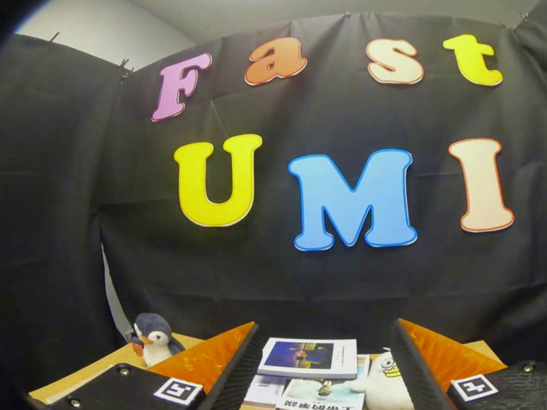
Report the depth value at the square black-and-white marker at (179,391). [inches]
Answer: 2.6 inches.
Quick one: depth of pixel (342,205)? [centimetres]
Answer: 73.2 centimetres.
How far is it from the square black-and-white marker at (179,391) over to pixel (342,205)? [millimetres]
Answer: 711 millimetres.
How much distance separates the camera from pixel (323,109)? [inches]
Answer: 30.7 inches.
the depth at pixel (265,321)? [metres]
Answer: 0.799 metres.
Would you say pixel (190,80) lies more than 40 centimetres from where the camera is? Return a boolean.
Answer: True
